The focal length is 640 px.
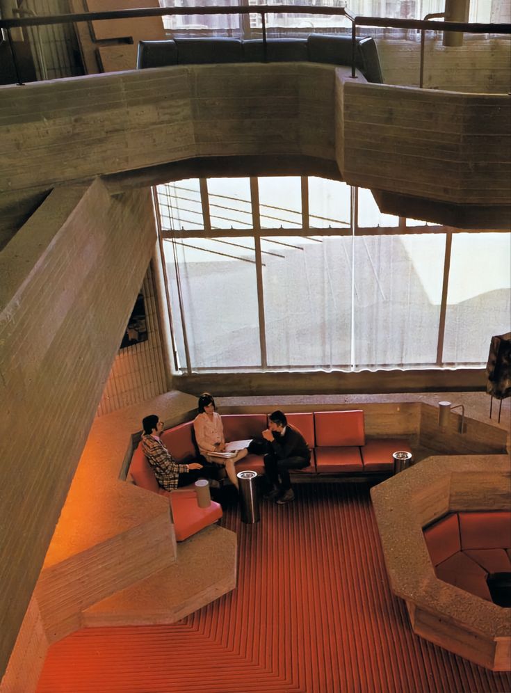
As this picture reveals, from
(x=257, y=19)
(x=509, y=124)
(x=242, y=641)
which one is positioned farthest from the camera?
(x=257, y=19)

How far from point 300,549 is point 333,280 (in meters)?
3.51

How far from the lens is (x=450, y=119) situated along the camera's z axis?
4875mm

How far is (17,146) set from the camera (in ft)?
16.4

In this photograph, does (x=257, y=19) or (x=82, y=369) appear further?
(x=257, y=19)

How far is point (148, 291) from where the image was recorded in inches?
337

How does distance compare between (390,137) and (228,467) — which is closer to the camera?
(390,137)

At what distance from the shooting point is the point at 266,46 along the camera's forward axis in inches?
239

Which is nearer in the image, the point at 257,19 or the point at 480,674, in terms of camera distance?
the point at 480,674

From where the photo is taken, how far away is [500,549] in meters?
7.29

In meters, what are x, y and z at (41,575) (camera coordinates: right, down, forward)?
(-1.88, 2.01, 5.60)

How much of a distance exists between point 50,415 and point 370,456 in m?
4.99

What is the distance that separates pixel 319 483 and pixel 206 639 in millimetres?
2802

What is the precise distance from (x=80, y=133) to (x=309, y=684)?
510 cm

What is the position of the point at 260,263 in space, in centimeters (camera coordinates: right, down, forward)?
(7, -112, 859)

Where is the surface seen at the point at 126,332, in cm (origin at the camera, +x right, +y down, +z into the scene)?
(-171, -18, 842)

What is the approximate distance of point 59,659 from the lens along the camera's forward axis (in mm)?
5797

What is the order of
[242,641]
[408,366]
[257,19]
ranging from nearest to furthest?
[242,641], [257,19], [408,366]

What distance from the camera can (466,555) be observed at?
7.23 metres

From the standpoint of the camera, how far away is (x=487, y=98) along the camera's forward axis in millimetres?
4730

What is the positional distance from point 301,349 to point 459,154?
454 centimetres

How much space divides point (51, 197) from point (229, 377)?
4641 mm

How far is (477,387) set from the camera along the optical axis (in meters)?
9.07
